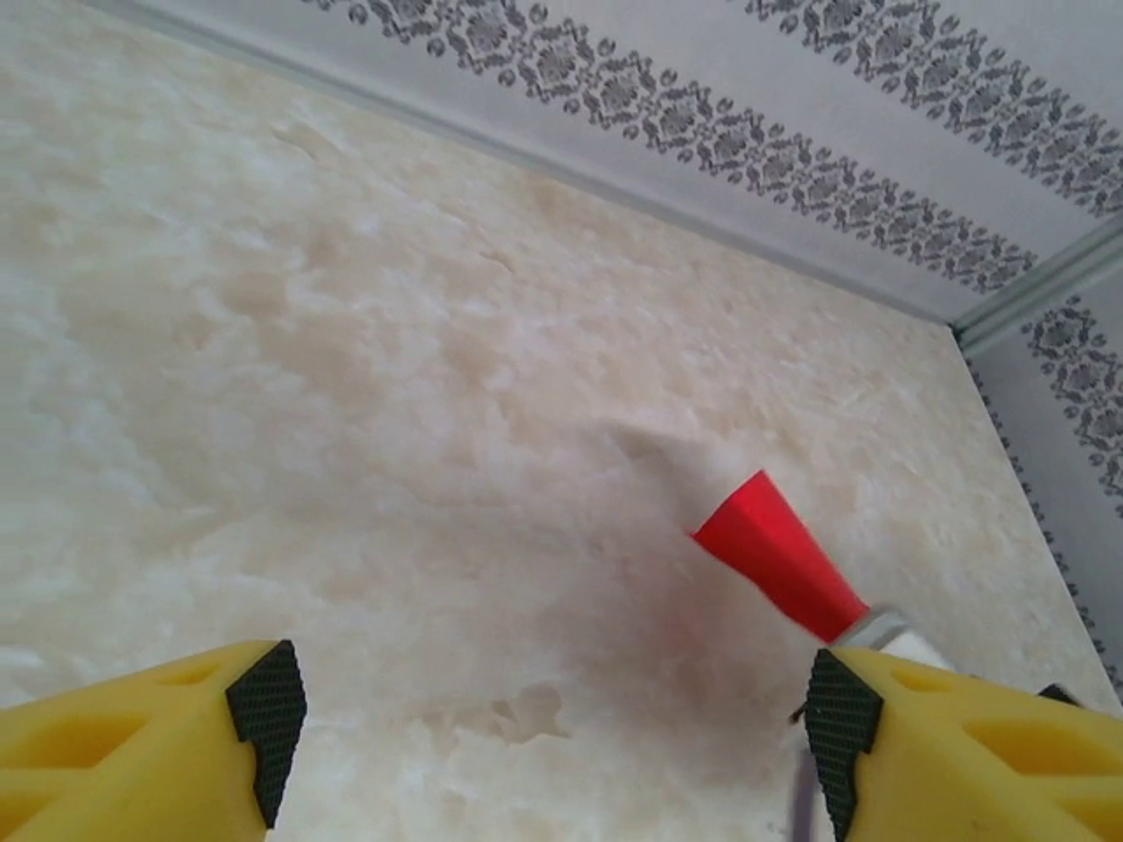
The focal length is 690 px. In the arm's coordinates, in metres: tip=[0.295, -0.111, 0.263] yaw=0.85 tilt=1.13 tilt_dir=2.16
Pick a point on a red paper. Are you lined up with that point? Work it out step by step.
Red paper: pixel (755, 534)
Where the gripper would land if lowered vertically: (249, 819)
Offset right in the image: about 0.201 m
Offset up in the image: about 0.132 m
Image right, in the arm's axes = (cos(yaw), sin(yaw)) = (cos(0.85), sin(0.85)) = (0.660, 0.751)
Image up, in the arm's axes = (-sin(yaw), cos(yaw)) = (-0.751, 0.660)
Move = offset right * image right + offset up * image up = 0.201 * (0.660, 0.751) + 0.132 * (-0.751, 0.660) = (0.034, 0.238) m
Goal = tip + move = (0.295, -0.111) + (0.034, 0.238) = (0.329, 0.127) m
Distance to move = sqrt(0.034^2 + 0.238^2) = 0.240 m
Lined up (within 0.02 m)? 0.240 >= 0.02, so no
